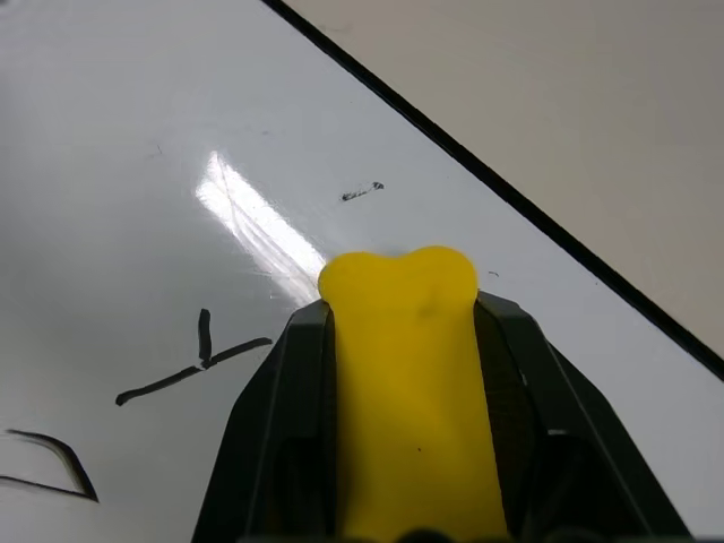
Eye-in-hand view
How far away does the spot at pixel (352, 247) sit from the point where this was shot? 12.0 centimetres
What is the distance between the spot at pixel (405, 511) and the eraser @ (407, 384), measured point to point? 2.2 centimetres
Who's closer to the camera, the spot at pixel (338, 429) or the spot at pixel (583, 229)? the spot at pixel (338, 429)
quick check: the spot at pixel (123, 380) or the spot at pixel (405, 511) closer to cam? the spot at pixel (405, 511)
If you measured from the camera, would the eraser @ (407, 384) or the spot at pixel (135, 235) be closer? the eraser @ (407, 384)
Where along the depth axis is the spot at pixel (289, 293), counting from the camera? 11.7 centimetres
